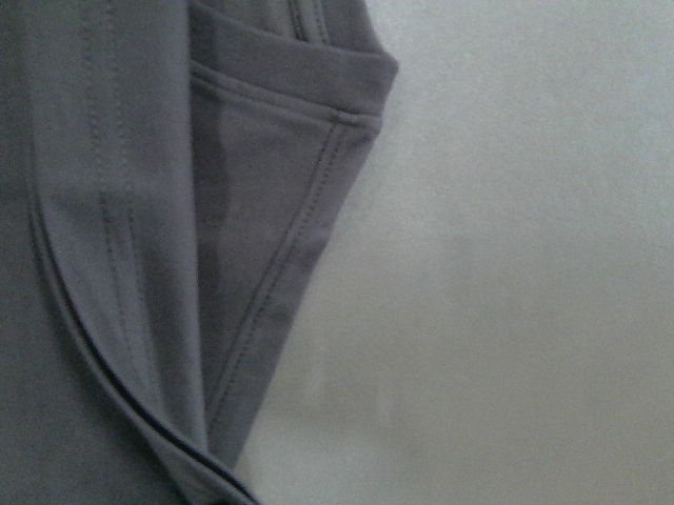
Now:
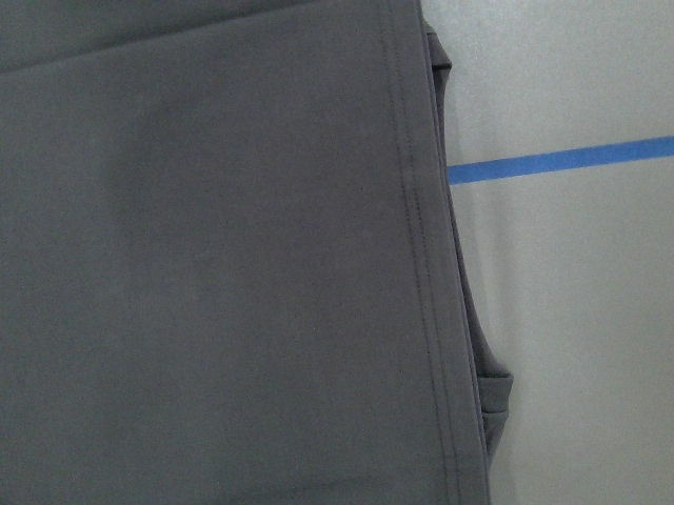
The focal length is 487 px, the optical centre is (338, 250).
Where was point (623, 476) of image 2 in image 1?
[521, 256]
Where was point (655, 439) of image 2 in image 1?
[567, 207]
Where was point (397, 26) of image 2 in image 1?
out of view
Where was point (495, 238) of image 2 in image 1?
out of view
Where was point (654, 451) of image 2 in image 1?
[563, 225]
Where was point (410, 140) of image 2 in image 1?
out of view
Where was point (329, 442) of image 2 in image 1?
[35, 133]
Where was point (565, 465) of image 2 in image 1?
[446, 231]
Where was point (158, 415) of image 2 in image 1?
out of view
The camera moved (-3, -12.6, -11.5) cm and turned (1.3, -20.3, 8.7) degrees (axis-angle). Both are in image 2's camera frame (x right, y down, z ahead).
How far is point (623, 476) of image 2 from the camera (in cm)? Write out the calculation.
Same point in image 1: (521, 256)
Lens distortion: small
With the camera's turn undone = (521, 256) rotated by (-1.3, 20.3, -8.7) degrees = (758, 220)
Shift in y = 220 - 476 = -256 px
Pixels from centre = 220 - 250 = -30 px
Depth = (focal length * move down - pixels from centre * move ahead) / shift = (487 * (-12.6) - (-30) * (-11.5)) / (-256) = (-6136.2 - 345) / (-256) = -6481.2 / (-256) = 25.3 cm
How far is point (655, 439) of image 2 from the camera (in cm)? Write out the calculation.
Same point in image 1: (567, 207)
Lens distortion: small
With the camera's turn undone = (567, 207) rotated by (-1.3, 20.3, -8.7) degrees = (819, 148)
Shift in y = 148 - 439 = -291 px
Pixels from centre = 148 - 250 = -102 px
Depth = (focal length * move down - pixels from centre * move ahead) / shift = (487 * (-12.6) - (-102) * (-11.5)) / (-291) = (-6136.2 - 1173) / (-291) = -7309.2 / (-291) = 25.1 cm
